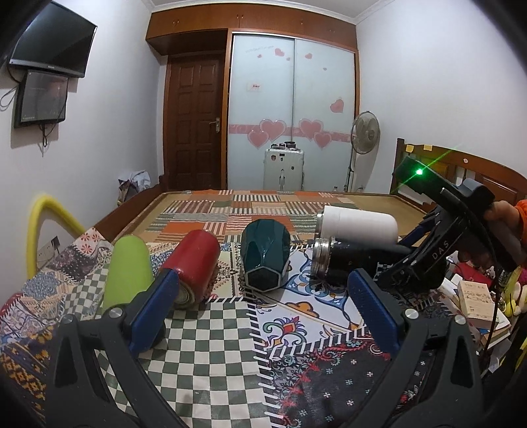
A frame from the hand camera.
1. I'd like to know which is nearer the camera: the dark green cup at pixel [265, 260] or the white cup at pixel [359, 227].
The dark green cup
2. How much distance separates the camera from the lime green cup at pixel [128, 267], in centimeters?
About 18.5cm
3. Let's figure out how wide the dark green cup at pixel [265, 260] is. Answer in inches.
About 2.5in
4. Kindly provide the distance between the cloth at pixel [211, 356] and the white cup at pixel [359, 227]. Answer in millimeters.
About 261mm
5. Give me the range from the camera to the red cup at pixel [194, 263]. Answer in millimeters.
About 218mm
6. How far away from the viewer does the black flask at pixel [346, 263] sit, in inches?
About 9.2in
